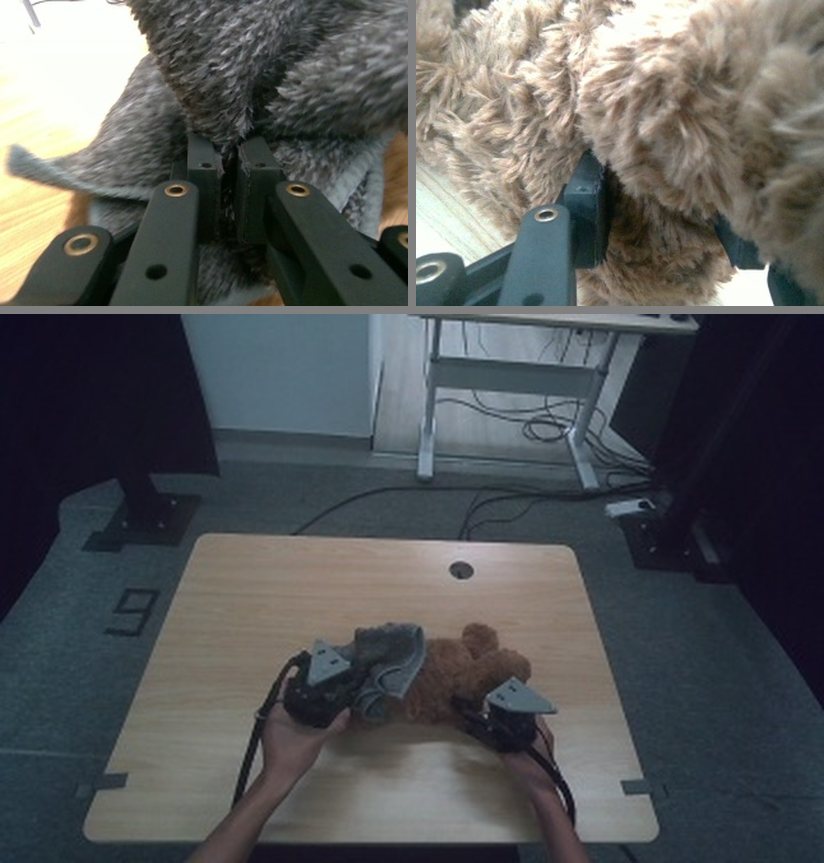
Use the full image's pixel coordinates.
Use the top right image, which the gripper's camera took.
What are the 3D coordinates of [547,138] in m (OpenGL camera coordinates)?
(-0.029, 0.006, -0.113)

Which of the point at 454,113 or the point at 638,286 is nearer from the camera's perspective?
the point at 638,286

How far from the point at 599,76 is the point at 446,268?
0.195 ft

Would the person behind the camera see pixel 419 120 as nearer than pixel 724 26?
No

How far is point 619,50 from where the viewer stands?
0.079m

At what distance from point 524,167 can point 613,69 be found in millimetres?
62

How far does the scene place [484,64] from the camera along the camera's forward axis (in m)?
0.132

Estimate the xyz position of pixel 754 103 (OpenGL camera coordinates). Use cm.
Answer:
(3.0, 1.1, -5.9)

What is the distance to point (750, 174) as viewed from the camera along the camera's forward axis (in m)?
0.063

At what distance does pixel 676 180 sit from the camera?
0.239 feet

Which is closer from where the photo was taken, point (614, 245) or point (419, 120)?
point (614, 245)

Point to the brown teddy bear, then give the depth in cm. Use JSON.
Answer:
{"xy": [671, 160], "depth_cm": 7.3}

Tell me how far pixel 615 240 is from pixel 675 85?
5.5 cm

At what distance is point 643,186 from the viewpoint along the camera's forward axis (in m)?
0.078

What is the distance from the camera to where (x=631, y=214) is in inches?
3.60

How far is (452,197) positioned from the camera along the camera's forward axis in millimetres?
165

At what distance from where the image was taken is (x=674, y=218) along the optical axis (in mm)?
85

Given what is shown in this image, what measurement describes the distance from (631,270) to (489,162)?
0.083m
